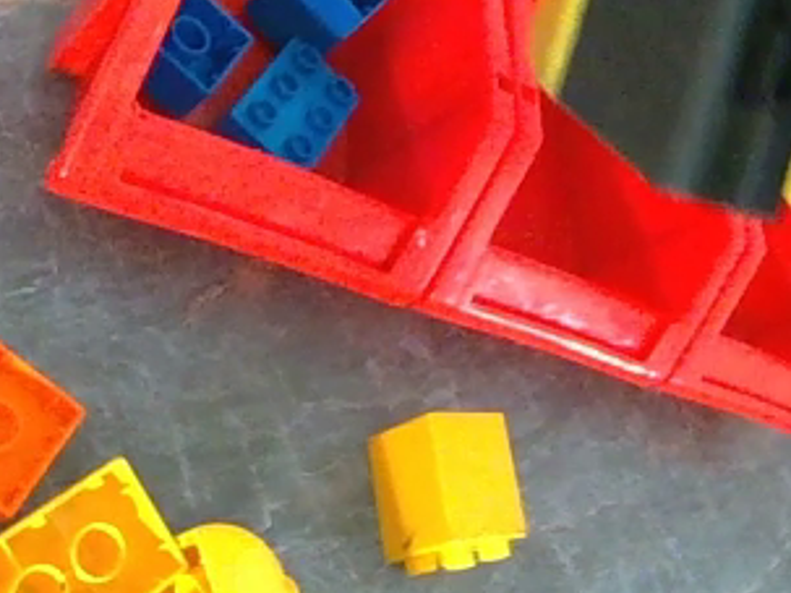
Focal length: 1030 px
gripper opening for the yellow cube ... 4.3 cm
